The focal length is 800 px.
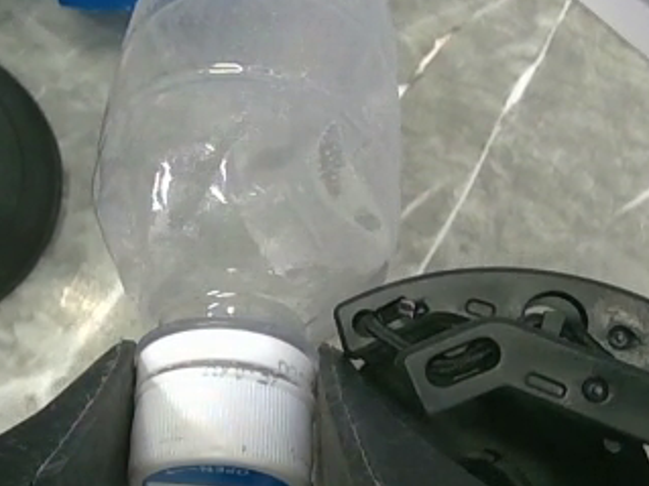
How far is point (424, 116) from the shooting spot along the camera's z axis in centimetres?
33.3

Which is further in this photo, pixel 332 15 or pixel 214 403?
pixel 332 15

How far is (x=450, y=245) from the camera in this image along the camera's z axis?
12.82 inches

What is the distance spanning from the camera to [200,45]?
0.16m

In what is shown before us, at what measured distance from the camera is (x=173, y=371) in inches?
4.79

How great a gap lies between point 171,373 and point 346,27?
0.09 m

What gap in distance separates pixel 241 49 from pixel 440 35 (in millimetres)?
201

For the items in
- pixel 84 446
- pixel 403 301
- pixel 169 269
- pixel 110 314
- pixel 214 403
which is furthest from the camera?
pixel 110 314

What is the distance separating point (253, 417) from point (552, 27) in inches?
11.15

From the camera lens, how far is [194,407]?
0.386 feet

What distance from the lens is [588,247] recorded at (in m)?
0.34

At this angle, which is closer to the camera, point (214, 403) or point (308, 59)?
point (214, 403)

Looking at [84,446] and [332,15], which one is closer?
[84,446]

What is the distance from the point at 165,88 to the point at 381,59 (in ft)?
0.16

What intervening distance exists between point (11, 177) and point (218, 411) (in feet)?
0.64

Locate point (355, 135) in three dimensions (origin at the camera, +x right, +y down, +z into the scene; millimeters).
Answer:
(6, -21, 161)

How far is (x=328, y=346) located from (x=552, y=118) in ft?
0.76

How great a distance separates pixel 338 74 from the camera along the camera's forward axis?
16.3cm

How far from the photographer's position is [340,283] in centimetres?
15.5

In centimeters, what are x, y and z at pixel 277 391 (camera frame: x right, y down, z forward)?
(-0.7, 2.3, 12.2)

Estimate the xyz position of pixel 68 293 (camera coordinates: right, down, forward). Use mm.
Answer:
(-96, 19, 291)

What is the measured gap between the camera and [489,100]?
13.39 inches

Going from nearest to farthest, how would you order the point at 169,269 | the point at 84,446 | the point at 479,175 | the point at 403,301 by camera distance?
the point at 84,446
the point at 169,269
the point at 403,301
the point at 479,175
